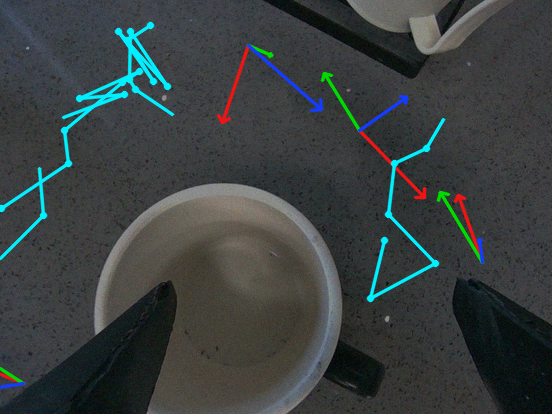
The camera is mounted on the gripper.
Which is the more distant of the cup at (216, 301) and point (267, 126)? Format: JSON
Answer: {"value": "point (267, 126)"}
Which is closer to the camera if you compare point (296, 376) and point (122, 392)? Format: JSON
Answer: {"value": "point (122, 392)"}
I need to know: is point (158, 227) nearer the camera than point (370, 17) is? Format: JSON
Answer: {"value": true}
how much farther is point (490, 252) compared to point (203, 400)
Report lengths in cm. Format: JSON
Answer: {"value_cm": 7.9}
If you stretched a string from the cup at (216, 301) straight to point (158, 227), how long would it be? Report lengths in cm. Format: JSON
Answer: {"value_cm": 7.9}
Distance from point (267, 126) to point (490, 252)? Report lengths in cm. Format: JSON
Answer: {"value_cm": 17.3}
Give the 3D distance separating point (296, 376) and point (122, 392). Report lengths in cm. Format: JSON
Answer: {"value_cm": 7.8}
